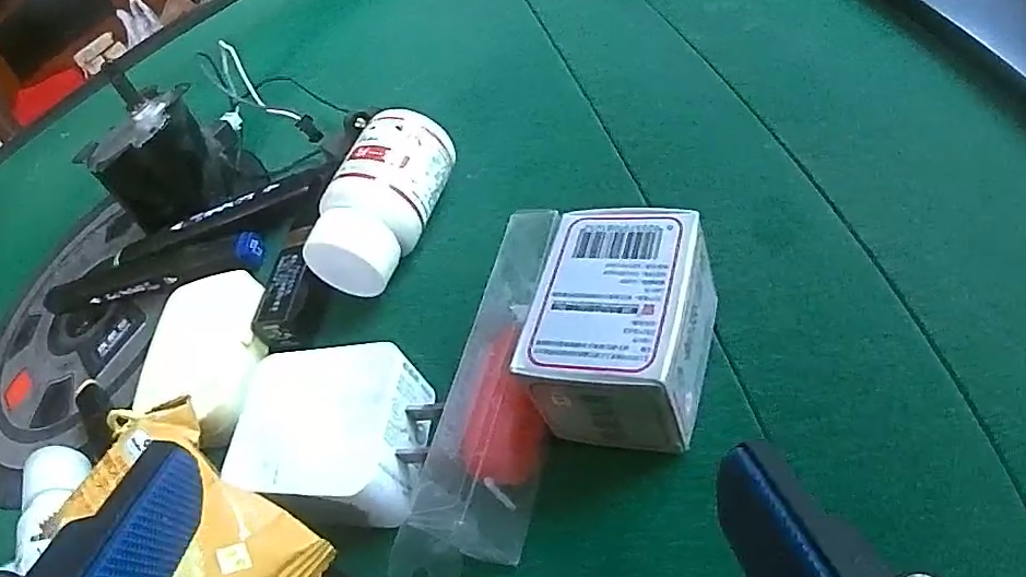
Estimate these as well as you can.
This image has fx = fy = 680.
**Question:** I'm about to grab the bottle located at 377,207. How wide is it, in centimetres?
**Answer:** 3.4

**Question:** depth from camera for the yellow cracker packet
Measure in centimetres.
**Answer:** 13.6

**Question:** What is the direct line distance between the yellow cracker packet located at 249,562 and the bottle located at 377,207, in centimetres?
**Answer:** 11.5

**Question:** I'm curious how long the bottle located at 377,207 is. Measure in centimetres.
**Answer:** 6.7

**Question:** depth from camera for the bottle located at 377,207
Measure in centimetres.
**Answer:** 21.0

